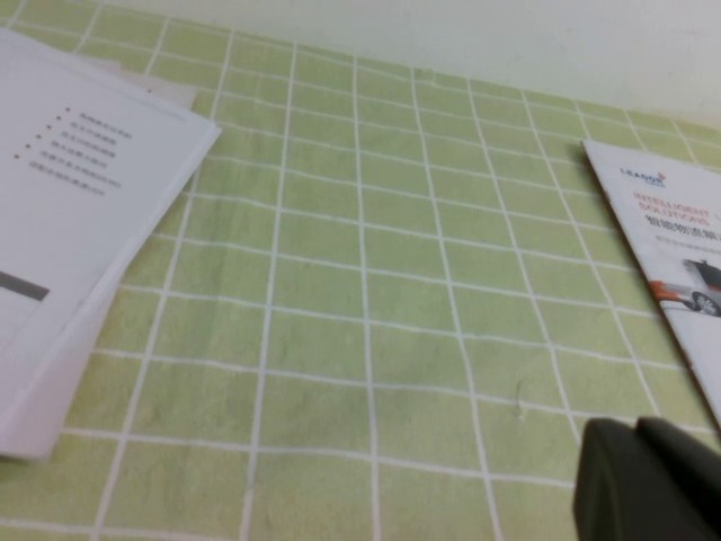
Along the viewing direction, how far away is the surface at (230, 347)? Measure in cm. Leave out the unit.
30.8
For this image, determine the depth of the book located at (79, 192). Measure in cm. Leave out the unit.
34.1
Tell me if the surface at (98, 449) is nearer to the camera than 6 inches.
no
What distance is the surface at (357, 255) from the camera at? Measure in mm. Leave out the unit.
379
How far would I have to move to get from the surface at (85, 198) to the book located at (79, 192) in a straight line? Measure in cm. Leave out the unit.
0.5
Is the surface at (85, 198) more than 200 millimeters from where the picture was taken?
yes
